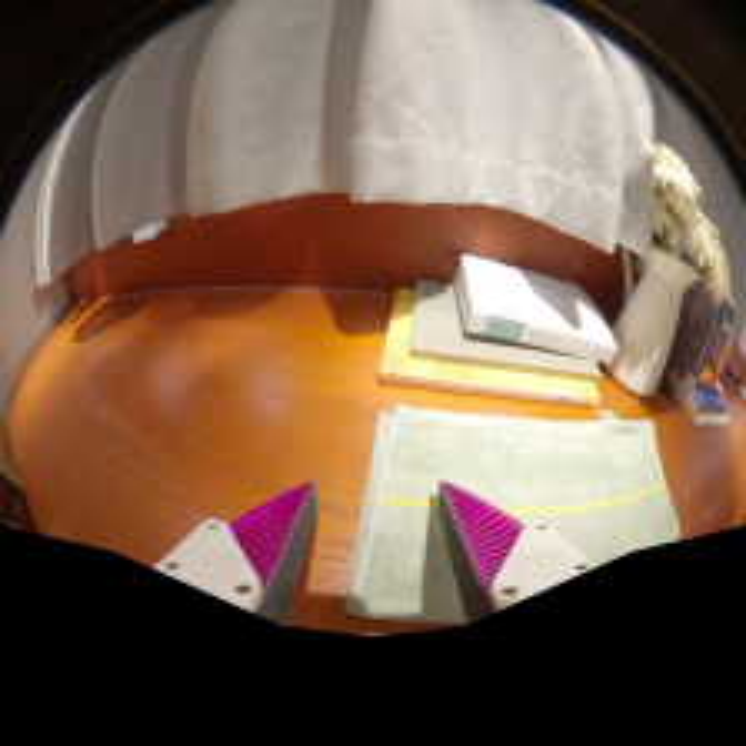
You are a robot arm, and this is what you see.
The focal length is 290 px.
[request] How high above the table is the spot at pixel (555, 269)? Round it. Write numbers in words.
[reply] nine centimetres
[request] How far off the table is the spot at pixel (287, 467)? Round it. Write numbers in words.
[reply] zero centimetres
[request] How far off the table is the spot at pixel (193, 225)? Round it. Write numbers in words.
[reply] fourteen centimetres
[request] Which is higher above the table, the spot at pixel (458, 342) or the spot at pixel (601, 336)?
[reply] the spot at pixel (601, 336)
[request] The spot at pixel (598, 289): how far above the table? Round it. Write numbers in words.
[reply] eight centimetres
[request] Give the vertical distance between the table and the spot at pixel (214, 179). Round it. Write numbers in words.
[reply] twenty-two centimetres
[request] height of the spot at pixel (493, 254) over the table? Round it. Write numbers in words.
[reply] nine centimetres
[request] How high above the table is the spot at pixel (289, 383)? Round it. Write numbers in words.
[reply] zero centimetres
